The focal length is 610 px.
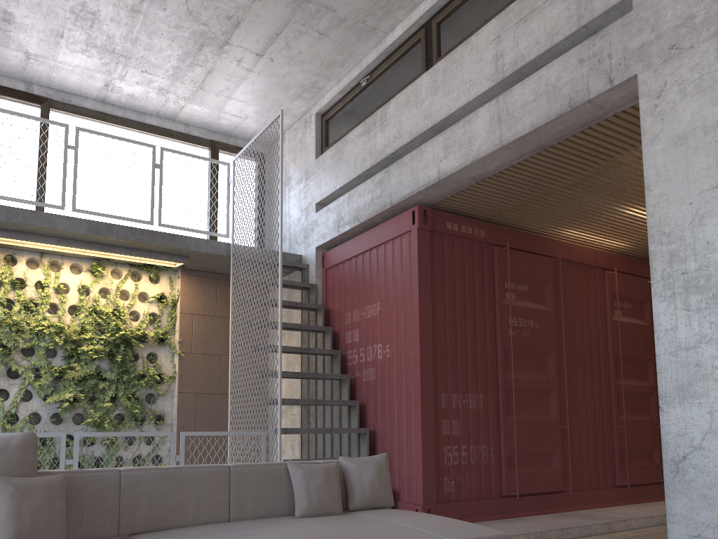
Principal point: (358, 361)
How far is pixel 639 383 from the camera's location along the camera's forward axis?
303 inches

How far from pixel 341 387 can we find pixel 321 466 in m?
2.98

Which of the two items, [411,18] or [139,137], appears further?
[139,137]

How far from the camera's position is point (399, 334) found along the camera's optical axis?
20.3ft

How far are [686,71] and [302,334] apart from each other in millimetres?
5046

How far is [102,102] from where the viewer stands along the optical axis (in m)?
7.68

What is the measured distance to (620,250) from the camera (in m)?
7.83

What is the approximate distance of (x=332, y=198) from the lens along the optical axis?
7476 millimetres

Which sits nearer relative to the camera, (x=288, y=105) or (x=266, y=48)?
(x=266, y=48)

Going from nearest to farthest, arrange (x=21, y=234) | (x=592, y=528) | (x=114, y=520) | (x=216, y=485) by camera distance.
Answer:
(x=114, y=520) → (x=216, y=485) → (x=592, y=528) → (x=21, y=234)

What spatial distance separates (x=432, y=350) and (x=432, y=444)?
2.98 ft

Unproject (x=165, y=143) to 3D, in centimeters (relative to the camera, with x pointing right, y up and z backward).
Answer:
(-254, 288, -810)

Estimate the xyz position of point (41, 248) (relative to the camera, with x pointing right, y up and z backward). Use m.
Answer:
(-3.53, 1.27, -6.83)

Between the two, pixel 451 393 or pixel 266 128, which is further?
pixel 266 128

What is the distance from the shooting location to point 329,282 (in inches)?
293

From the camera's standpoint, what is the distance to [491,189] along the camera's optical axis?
19.1ft

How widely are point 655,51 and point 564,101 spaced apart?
70 cm

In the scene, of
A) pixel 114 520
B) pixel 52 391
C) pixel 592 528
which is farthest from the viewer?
pixel 52 391

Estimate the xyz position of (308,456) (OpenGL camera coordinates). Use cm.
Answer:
(-61, -113, -740)

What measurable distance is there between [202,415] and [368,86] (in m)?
4.40

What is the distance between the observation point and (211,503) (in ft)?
11.7

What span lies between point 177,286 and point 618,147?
535 cm

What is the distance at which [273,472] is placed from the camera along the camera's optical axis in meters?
3.79
